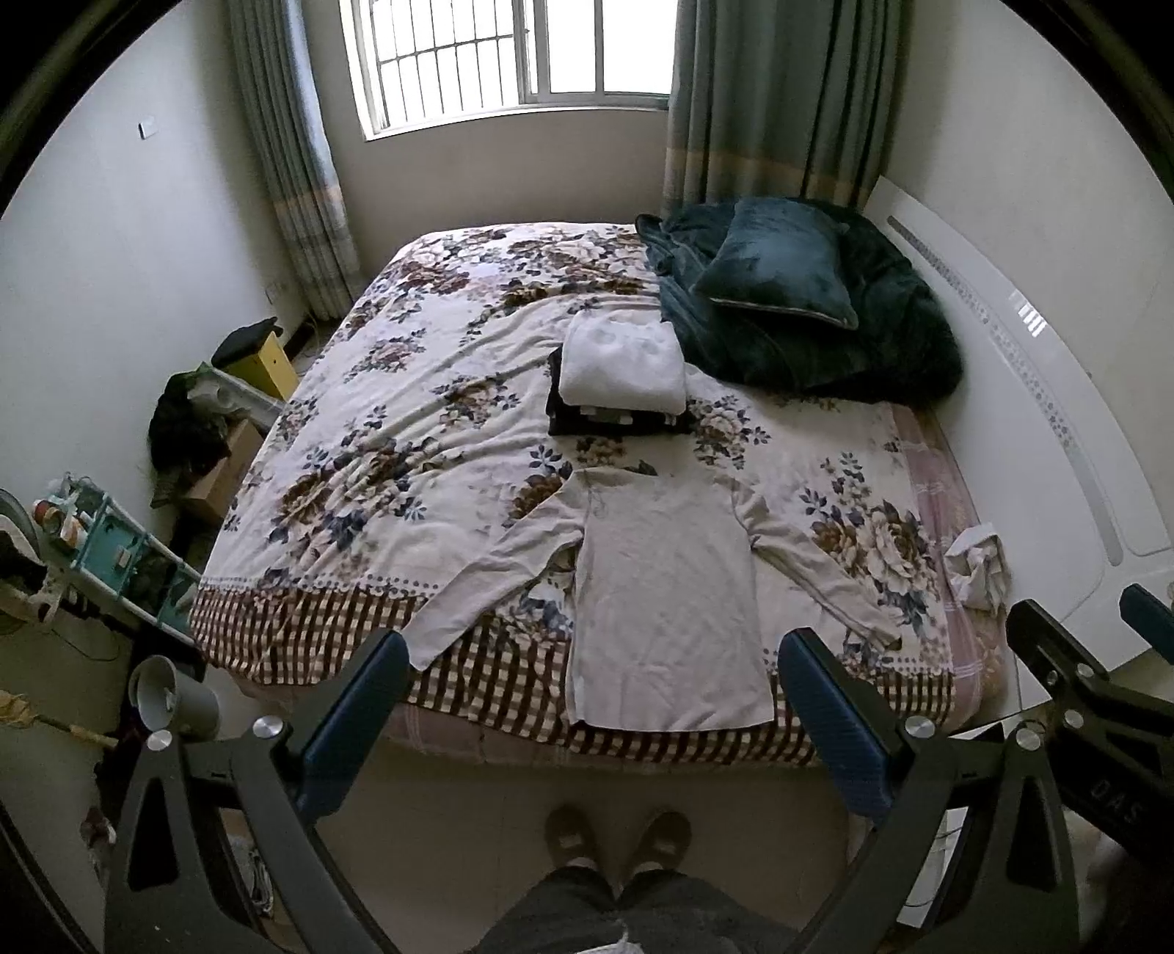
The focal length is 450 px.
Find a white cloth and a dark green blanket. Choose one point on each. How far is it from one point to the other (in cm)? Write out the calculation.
White cloth: pixel (621, 359), depth ≈ 83.2 cm
Dark green blanket: pixel (902, 356), depth ≈ 85.8 cm
Offset in the image plane ≈ 69.9 cm
Depth offset = 85.8 - 83.2 = 2.6 cm
Straight-line distance = sqrt(offset in the image plane^2 + depth offset^2) = sqrt(69.9^2 + 2.6^2) = 69.9 cm
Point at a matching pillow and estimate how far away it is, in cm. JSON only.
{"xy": [776, 260], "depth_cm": 88.2}
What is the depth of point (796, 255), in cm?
88.7
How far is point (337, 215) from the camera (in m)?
1.43
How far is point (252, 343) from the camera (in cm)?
128.3
